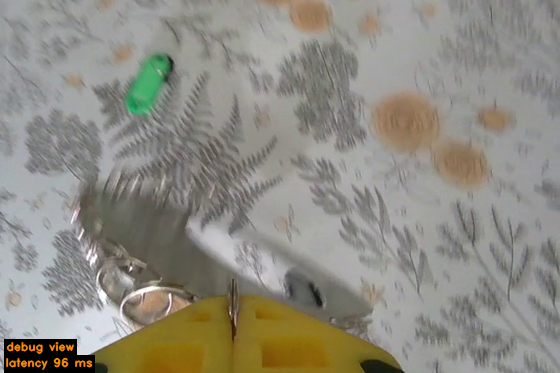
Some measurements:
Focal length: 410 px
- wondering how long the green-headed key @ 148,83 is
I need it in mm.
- Approximately 50 mm.
